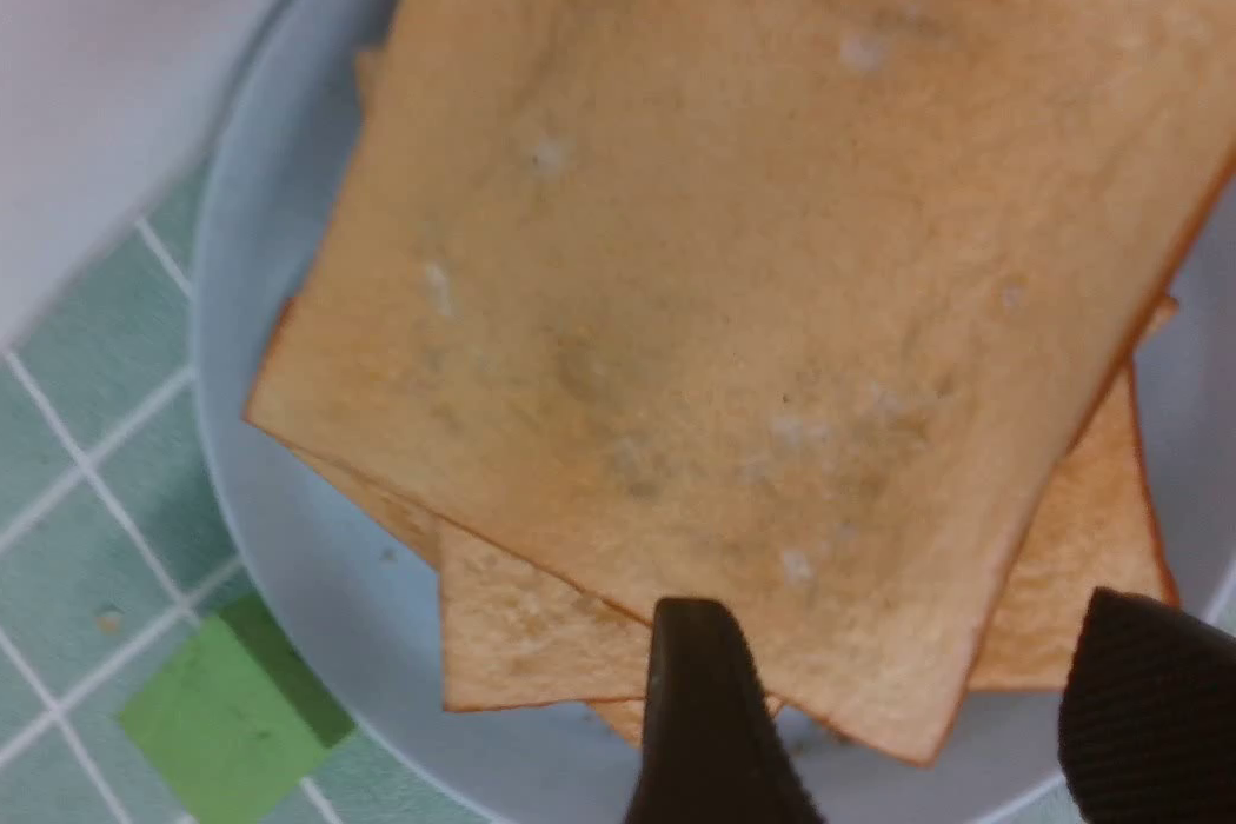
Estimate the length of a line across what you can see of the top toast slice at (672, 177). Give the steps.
Physical size ≈ 10.4 cm
Endpoints: (391, 38), (1099, 389)
Apparent size = √((1099 - 391)² + (389 - 38)²) = 790 px
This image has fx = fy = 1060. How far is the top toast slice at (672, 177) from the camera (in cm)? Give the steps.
Depth = focal length · physical size / apparent size = 1060 · 10.4 / 790 = 14.0 cm
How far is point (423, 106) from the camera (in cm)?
15.2
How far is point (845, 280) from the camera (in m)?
0.139
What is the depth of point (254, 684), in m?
0.205
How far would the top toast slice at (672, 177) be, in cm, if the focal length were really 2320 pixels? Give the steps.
Depth = focal length · physical size / apparent size = 2320 · 10.4 / 790 = 30.5 cm
